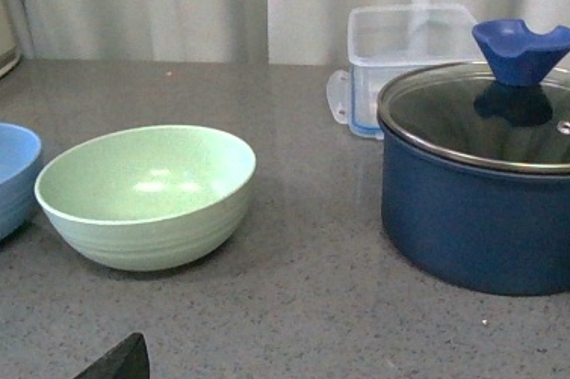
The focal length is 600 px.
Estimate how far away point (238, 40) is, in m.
0.758
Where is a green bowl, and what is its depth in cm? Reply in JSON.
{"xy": [144, 200], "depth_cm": 43.3}
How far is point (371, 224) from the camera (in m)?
0.431
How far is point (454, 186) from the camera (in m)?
0.332
